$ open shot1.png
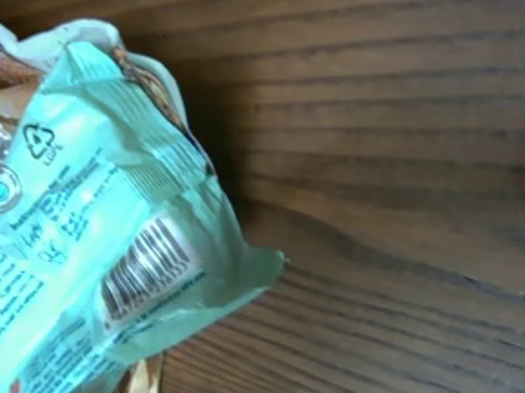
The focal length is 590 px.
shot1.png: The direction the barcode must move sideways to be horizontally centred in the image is right.
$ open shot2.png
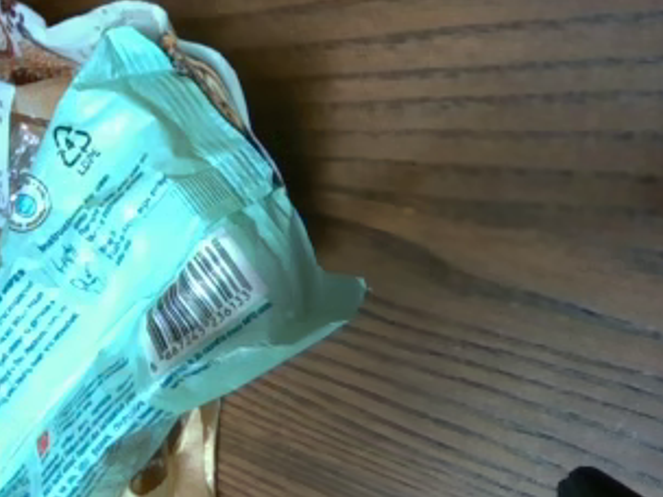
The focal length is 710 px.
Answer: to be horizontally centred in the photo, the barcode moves right.
